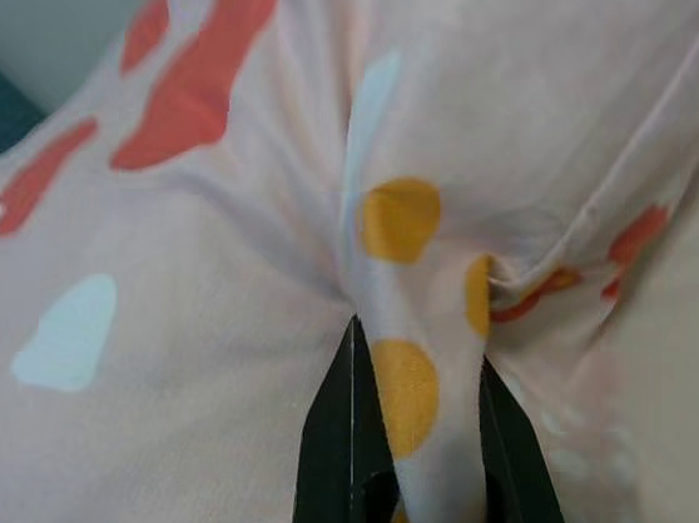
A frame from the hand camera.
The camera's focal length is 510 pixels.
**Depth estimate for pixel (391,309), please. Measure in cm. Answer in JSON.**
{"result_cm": 7.2}

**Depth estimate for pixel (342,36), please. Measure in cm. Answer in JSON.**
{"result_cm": 10.7}

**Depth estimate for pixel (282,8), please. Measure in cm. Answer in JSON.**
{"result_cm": 11.8}

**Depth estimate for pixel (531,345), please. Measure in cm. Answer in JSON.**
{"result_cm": 11.5}

